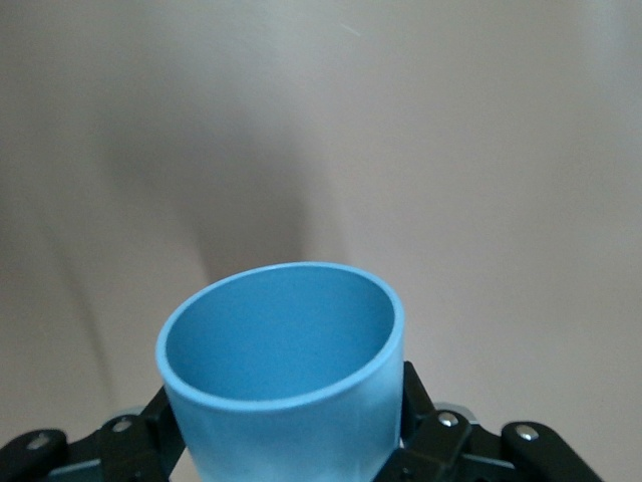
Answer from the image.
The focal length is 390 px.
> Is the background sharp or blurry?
The background looks soft and blurry, with only smooth shading and faint shadows.
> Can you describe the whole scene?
A light blue cup with an open top sits at the bottom of the view, between black gripper parts fitted with silver screws. Behind it is a plain, pale greyish surface with soft shadows. Nothing else stands out in the view.
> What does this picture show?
It shows a light blue cup between the black fingers of a gripper, in front of a plain pale surface.
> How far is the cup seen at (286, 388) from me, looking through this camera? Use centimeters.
17 centimeters
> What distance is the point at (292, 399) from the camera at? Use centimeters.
10 centimeters
